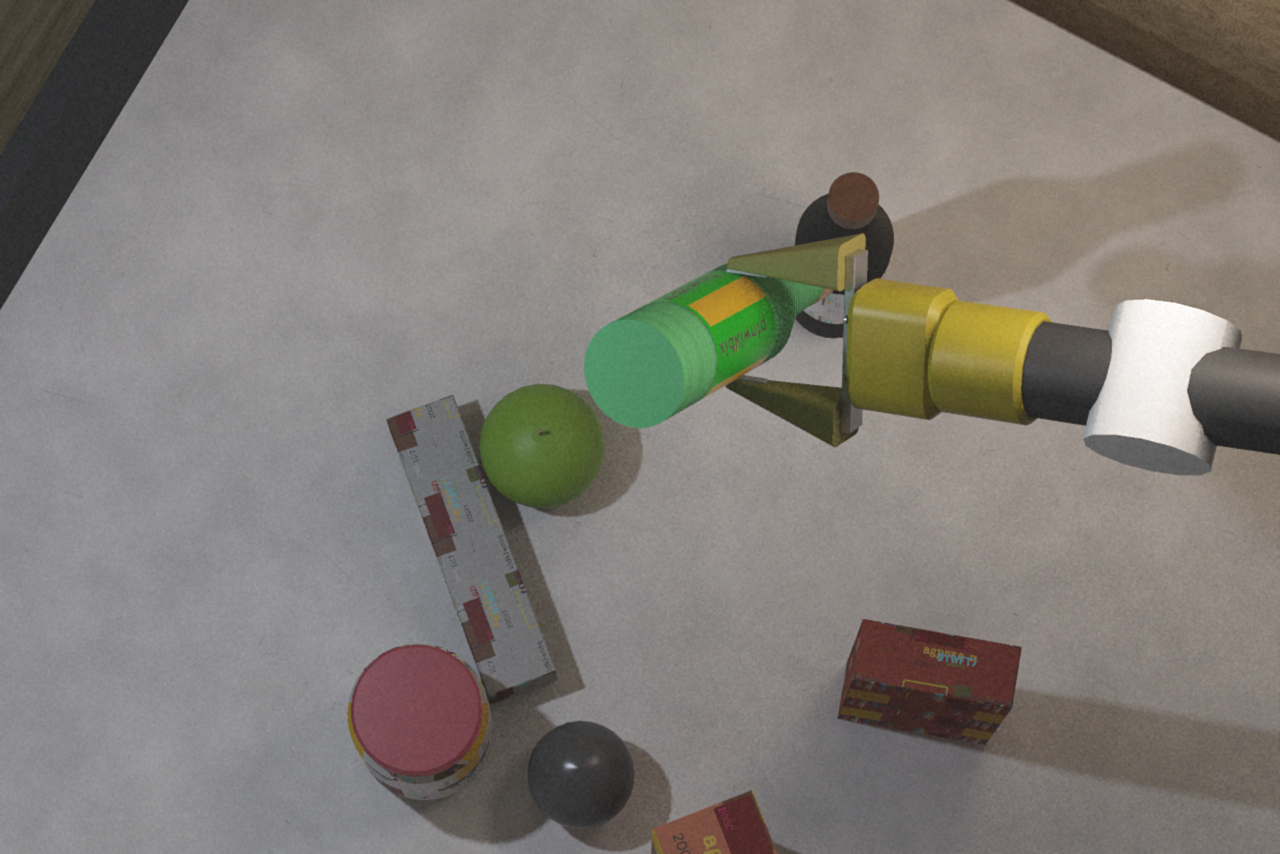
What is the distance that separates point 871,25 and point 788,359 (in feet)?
0.762

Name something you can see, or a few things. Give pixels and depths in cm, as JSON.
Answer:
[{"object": "bottle", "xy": [691, 343], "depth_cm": 199.7}]

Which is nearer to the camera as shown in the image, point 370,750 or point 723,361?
point 723,361

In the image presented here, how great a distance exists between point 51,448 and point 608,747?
0.414 metres

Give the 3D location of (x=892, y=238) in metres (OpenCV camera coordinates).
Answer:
(0.154, -0.115, 2.280)

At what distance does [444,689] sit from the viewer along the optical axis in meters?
2.252

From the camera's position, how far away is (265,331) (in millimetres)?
2413

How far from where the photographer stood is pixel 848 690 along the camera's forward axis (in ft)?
7.339

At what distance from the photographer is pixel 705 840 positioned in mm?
2133

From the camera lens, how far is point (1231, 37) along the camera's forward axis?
8.006 ft

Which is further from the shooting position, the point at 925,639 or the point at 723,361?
the point at 925,639

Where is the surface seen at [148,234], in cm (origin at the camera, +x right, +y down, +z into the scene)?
(-31.9, -12.5, 242.6)

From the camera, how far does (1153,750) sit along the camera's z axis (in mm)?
2357

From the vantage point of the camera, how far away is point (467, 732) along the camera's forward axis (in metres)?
2.246

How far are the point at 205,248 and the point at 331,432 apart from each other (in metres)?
0.148

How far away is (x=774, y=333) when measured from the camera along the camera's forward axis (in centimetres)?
208.1

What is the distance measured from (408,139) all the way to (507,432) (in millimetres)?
231
